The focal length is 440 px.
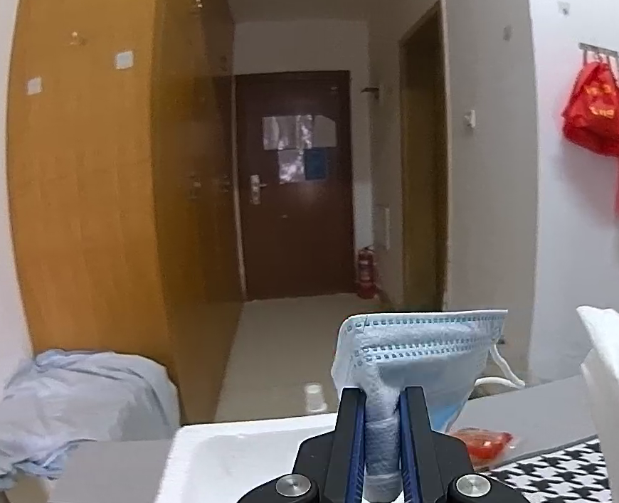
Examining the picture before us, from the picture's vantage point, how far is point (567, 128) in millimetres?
1245

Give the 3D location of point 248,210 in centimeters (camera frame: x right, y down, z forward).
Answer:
(-54.9, -37.0, 390.4)

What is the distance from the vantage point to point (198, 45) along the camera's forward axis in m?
2.03

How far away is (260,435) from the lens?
30.4 centimetres

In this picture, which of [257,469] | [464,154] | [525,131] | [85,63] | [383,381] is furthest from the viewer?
[464,154]

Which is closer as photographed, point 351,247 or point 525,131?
point 525,131

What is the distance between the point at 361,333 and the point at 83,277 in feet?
4.88

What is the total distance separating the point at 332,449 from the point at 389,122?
10.693ft

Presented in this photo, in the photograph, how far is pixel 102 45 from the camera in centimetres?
124.9

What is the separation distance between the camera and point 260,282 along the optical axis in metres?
4.00

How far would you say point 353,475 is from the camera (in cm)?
7.7

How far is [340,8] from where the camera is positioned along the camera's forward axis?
133.16 inches

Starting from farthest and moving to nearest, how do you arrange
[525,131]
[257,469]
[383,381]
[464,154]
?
[464,154] → [525,131] → [257,469] → [383,381]

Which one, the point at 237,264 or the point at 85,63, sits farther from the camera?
the point at 237,264

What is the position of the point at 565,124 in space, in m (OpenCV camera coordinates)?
(0.840, -0.447, 1.247)

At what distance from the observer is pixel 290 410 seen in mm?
2043

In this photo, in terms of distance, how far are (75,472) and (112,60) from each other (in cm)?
125.6

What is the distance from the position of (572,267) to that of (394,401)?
61.18 inches

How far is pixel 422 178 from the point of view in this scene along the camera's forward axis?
280.6 centimetres

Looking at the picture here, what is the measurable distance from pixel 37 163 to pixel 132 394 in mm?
841

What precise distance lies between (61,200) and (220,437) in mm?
1326

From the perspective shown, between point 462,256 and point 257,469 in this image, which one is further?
point 462,256

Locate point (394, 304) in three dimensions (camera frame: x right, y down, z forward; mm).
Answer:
(653, 406, 3316)
